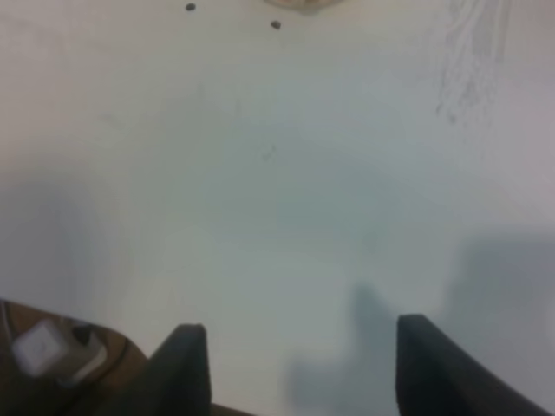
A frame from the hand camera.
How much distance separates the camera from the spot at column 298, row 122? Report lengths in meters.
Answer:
0.355 m
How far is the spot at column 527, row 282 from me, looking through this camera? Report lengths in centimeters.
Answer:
31.3 cm
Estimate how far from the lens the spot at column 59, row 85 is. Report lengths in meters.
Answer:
0.368 m
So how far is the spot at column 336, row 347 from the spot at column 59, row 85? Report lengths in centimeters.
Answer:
25.8 cm
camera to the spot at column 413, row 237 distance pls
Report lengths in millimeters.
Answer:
325 mm
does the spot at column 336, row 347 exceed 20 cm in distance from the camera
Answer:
yes
